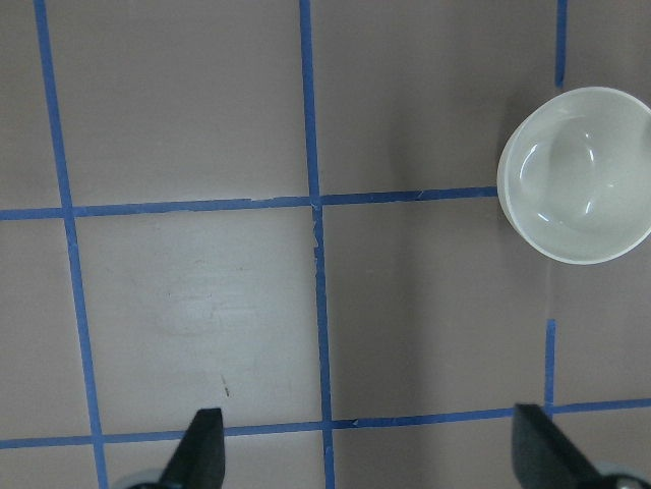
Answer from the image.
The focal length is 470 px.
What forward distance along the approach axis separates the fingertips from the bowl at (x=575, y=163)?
Roughly 32.4 centimeters.
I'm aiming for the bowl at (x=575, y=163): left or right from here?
Right.
